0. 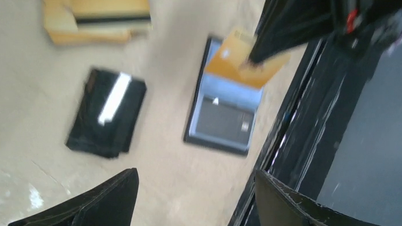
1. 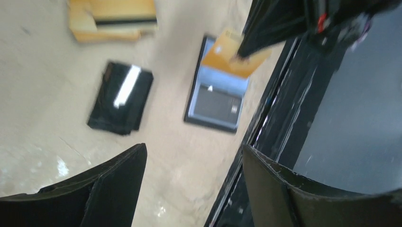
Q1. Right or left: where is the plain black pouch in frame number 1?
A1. Left

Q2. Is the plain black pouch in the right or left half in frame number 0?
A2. Left

